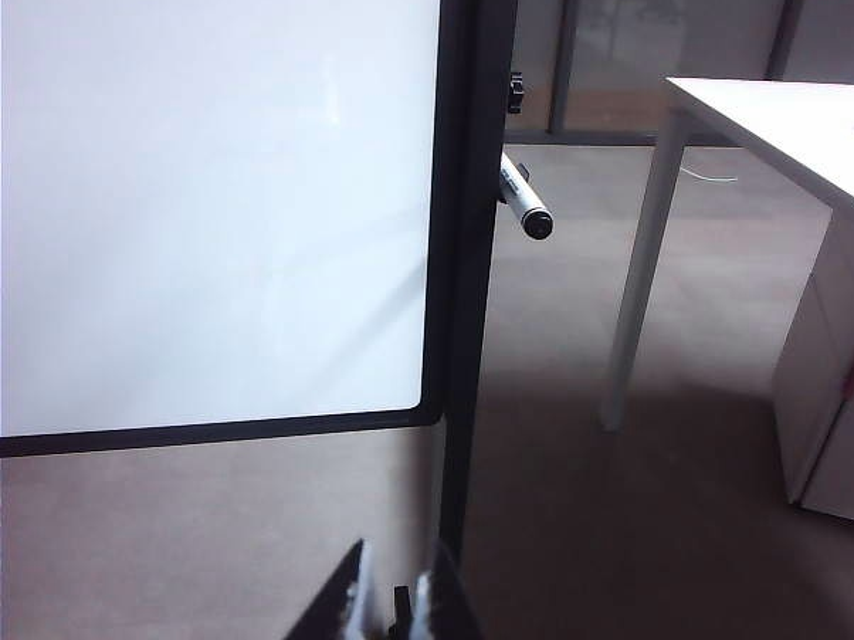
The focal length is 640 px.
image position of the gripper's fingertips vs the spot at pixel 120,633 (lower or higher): higher
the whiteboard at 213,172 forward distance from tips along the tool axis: 27 centimeters
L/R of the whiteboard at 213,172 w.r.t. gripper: left
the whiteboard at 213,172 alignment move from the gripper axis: 13 centimeters to the left, 4 centimeters down
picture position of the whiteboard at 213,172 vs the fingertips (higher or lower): higher
